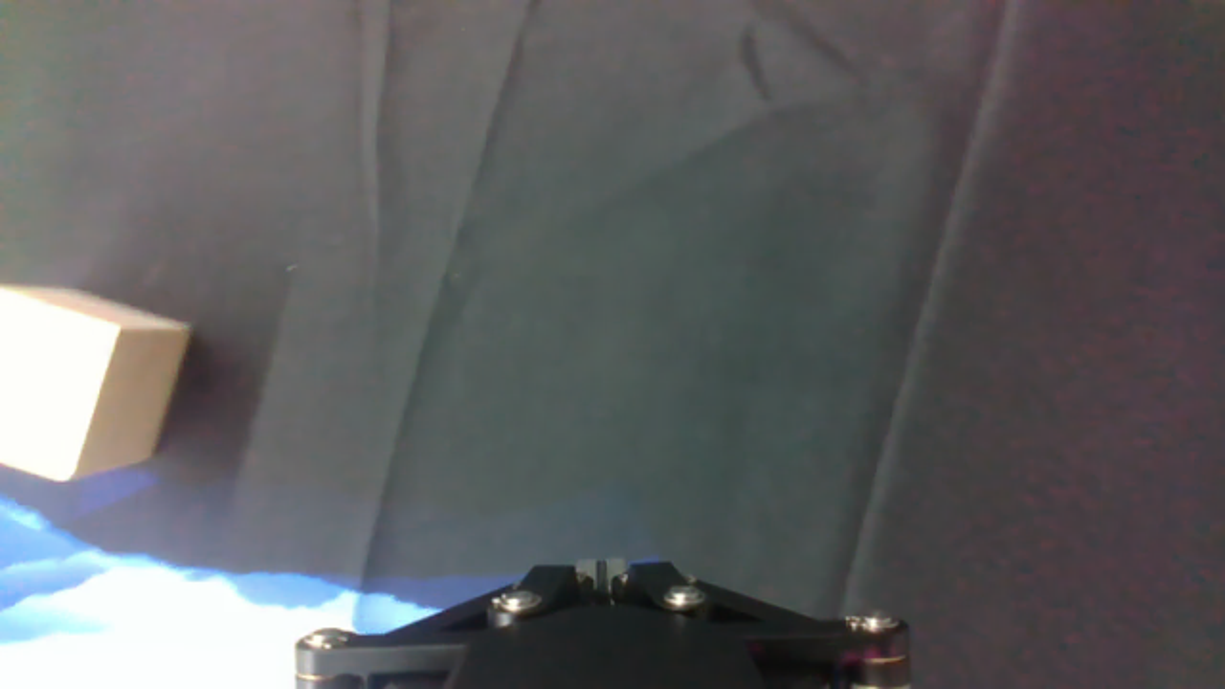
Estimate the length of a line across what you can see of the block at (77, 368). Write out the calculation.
True size: about 8.0 cm
Endpoints: (46, 476), (99, 296)
Apparent size = sqrt((99 - 46)^2 + (476 - 296)^2) = 188 px
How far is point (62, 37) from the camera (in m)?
0.38
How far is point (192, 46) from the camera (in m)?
0.39
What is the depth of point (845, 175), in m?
0.39
